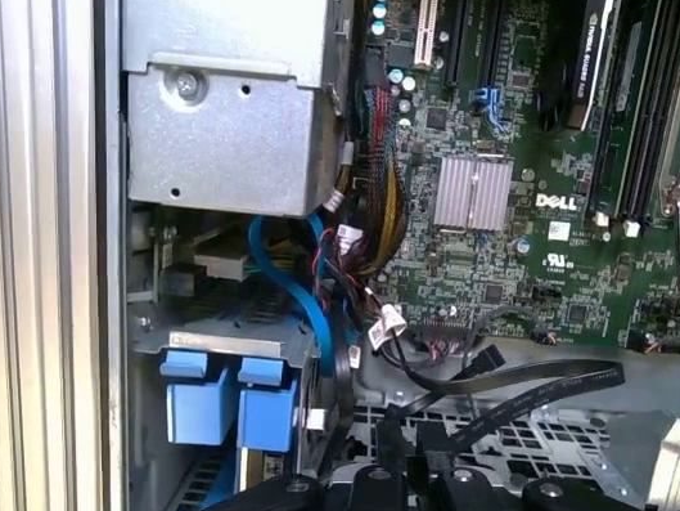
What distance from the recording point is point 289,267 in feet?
0.878

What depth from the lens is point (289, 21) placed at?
0.549ft

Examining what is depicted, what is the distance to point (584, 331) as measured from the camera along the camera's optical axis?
330 mm

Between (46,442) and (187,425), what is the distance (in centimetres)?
25.0

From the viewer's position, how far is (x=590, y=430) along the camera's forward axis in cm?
33.9

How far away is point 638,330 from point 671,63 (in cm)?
16.5

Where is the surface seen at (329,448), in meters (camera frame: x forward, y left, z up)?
(0.271, 0.006, -0.105)

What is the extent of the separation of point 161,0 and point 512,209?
228 mm

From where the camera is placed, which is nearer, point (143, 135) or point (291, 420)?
point (143, 135)

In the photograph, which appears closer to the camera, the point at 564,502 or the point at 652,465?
the point at 564,502

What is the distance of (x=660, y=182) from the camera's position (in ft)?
1.003

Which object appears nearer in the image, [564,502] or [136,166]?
[564,502]

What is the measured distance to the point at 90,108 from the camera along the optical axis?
0.173m

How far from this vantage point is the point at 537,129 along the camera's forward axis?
30.7 centimetres

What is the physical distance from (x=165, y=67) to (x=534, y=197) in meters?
0.230

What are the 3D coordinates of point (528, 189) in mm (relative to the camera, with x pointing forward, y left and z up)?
(314, -118, 41)

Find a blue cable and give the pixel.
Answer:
[306,295]

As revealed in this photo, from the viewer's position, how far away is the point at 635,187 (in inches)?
11.87
